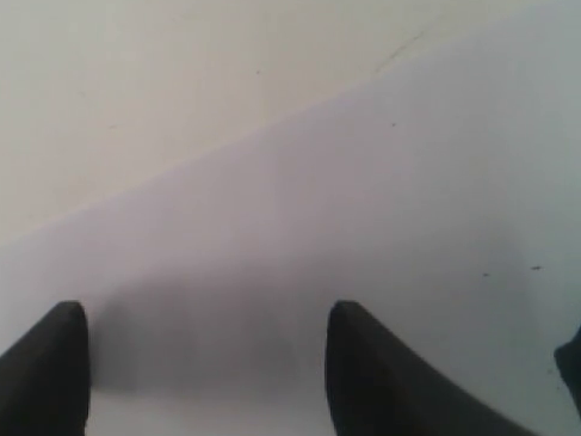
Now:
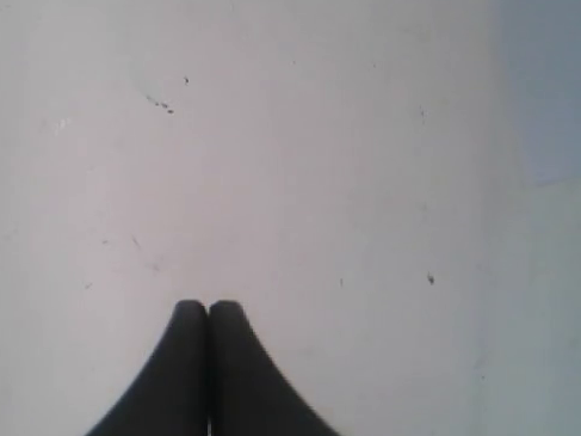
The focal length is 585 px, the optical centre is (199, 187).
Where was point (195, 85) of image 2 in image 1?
out of view
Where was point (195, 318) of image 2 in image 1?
on the gripper
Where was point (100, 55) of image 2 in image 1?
out of view
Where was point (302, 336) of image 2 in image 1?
out of view
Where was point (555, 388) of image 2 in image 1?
out of view
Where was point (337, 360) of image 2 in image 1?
out of view
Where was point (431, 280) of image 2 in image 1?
out of view
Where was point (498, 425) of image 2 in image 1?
out of view
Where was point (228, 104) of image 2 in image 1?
out of view
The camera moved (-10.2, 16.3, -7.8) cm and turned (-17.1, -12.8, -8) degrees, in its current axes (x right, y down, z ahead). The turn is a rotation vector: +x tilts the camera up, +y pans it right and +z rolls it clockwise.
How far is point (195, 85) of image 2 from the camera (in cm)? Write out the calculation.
Same point in image 1: out of view, so can't triangulate
Depth ≈ 26.8 cm
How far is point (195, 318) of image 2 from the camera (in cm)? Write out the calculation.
Same point in image 1: it moves with the camera, so can't triangulate
Depth ≈ 10.6 cm
